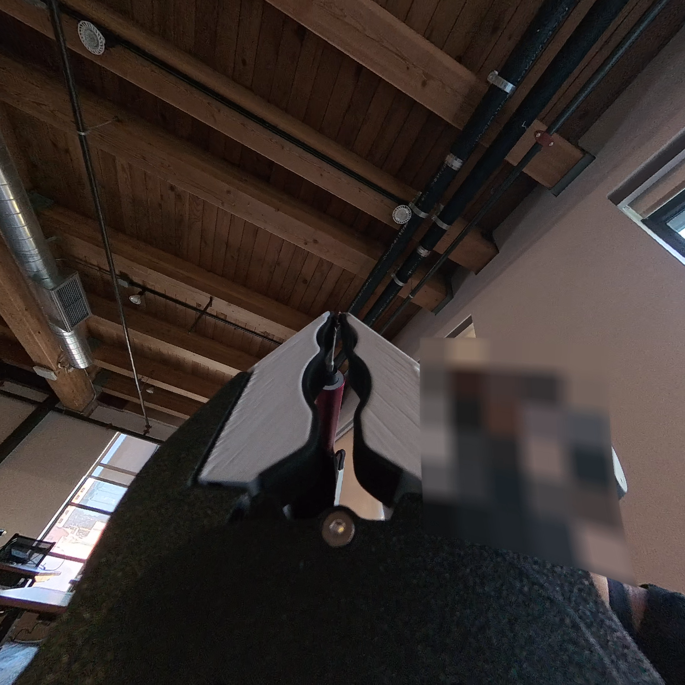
point 294,182 depth estimate (m)	2.37
estimated depth of the timber ceiling @ 229,155 (m)	2.31
point 675,371 distance from lens (m)	0.98
front-most of point 45,448, point 253,30	point 253,30
which farther point 507,51 or point 188,162	point 188,162
depth to point 123,140 (m)	2.05
distance the timber ceiling @ 229,155 to point 507,51 (m)	1.97
